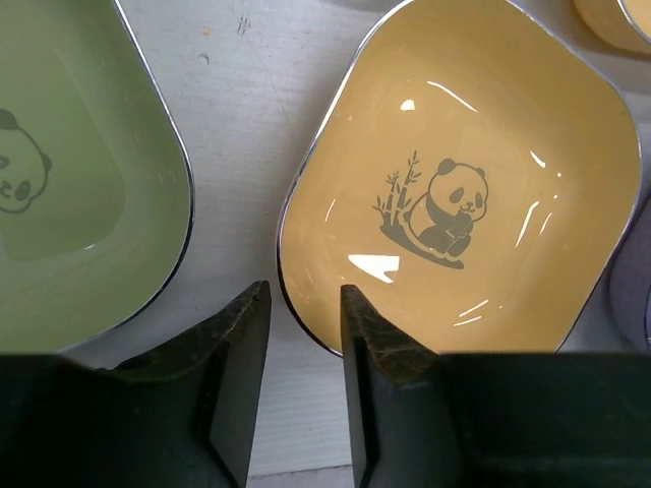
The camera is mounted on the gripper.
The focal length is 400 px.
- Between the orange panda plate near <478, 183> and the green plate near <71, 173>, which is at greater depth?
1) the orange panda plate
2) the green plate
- 1
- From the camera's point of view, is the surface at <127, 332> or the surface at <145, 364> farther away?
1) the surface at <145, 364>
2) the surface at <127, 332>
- 2
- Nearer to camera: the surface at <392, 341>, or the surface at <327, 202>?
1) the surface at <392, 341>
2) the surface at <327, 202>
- 1
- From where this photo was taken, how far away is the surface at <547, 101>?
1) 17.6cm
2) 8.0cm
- 1
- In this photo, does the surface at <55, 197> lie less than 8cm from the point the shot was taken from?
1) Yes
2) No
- 2
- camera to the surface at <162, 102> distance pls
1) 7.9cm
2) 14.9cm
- 2
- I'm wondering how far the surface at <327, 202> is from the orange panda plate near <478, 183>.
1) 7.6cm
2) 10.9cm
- 1
